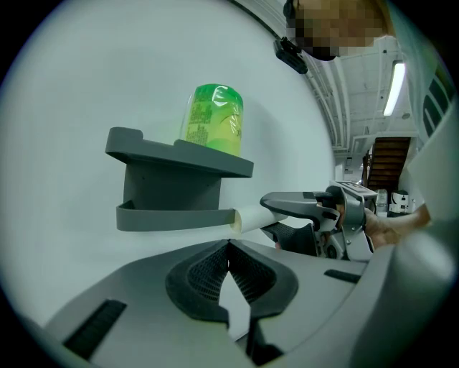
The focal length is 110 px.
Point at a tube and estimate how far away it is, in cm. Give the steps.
Position in the image: (252, 215)
Edge pixels: (255, 205), (260, 228)
Apparent span = √((260 - 255)² + (228 - 205)²) = 24 px
Physical span ≈ 3.4 cm
Depth = focal length × physical span / apparent span = 110 × 3.4 / 24 = 15.6 cm
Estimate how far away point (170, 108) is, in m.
0.155
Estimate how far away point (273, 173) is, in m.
0.339
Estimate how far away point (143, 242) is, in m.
0.139
